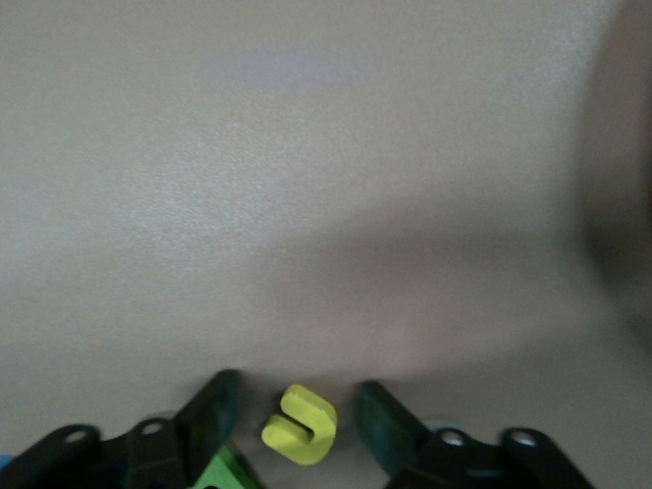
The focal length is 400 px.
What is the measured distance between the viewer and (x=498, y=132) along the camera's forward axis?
0.134m

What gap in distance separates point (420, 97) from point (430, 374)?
99 millimetres

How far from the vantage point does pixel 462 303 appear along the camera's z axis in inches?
5.49

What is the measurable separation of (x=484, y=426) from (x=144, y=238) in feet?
0.476

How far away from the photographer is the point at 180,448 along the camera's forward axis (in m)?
0.107

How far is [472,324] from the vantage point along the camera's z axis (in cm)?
14.0

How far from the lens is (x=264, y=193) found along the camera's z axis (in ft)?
0.477

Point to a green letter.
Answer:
(225, 475)

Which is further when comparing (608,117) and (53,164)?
(53,164)

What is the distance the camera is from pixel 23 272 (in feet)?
0.524

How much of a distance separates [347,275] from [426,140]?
55 mm

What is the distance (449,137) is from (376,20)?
4.8cm

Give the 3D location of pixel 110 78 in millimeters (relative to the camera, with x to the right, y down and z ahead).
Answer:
(-84, -64, 150)

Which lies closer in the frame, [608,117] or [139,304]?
[608,117]

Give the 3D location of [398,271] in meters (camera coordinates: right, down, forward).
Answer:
(0.025, 0.009, 0.141)

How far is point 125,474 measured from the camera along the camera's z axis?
10.0 cm

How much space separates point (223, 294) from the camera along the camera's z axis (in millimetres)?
150
